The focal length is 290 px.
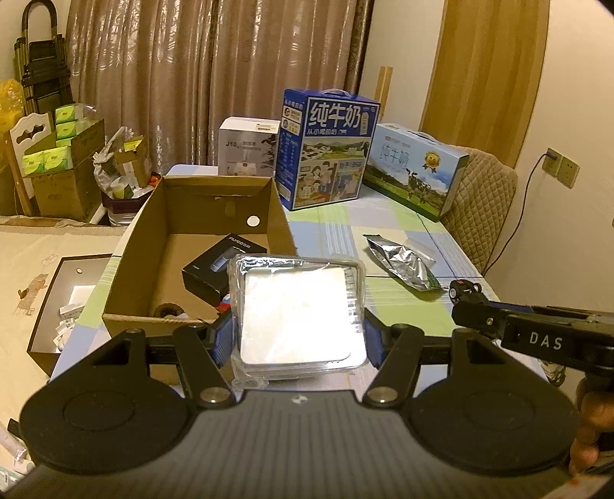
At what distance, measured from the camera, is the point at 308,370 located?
0.121 meters

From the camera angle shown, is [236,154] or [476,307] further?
[236,154]

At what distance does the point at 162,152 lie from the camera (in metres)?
1.601

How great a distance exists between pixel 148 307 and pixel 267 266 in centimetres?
32.7

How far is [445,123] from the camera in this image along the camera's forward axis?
31.90 inches

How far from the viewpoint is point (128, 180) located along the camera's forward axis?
1.057 meters

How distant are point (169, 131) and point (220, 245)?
4.696 feet

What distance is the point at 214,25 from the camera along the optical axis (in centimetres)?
117.3

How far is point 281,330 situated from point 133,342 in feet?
0.227

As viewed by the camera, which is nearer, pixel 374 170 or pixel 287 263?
pixel 287 263

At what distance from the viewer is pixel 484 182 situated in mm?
884

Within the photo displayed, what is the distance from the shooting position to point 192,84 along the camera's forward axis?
1.371 m

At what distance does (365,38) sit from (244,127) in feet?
3.918

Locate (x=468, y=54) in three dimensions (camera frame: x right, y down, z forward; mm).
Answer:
(550, -613, 664)

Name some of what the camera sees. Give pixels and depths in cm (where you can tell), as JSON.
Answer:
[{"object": "flat plastic-wrapped packet", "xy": [301, 314], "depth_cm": 13.4}, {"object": "cardboard box", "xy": [134, 238], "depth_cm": 33.4}, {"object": "black carton", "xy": [221, 265]}]

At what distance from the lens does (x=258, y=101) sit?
4.928 feet

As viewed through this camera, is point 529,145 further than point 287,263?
Yes

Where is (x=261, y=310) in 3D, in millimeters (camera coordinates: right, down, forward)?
(-19, 32, 134)
